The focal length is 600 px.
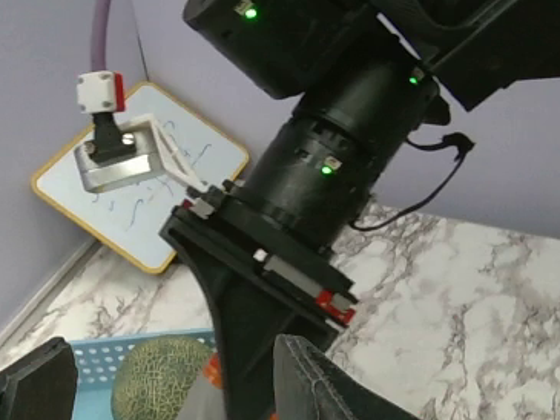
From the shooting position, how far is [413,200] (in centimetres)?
91.0

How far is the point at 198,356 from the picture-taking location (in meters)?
0.557

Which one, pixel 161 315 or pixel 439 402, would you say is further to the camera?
pixel 161 315

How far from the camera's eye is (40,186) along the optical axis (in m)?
0.766

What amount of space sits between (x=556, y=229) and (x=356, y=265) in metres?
0.279

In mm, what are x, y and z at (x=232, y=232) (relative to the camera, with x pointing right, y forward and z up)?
(-23, 283, -11)

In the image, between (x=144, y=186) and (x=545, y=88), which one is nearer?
(x=545, y=88)

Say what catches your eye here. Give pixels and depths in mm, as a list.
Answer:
- melon (160,385): 524 mm

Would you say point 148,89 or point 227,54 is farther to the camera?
point 148,89

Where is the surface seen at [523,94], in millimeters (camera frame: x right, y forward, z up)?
(287, 773, 135)

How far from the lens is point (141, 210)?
81.9 centimetres

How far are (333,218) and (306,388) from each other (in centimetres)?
19.0

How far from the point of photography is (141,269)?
2.515 feet

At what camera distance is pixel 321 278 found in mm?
283

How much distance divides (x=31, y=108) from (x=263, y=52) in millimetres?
568

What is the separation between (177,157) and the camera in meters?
0.302

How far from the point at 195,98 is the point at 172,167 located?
0.699m

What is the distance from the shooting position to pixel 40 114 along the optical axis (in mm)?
766
